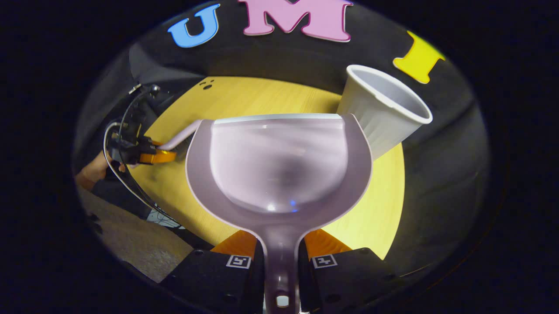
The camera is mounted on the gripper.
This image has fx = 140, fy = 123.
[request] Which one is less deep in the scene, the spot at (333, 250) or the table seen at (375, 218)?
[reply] the spot at (333, 250)
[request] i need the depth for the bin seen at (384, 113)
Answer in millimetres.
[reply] 177 mm
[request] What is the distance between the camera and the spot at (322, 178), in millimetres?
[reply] 164 mm
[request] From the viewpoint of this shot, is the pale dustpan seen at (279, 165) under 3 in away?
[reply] nope
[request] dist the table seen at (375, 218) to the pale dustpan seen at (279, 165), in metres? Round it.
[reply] 0.32 m
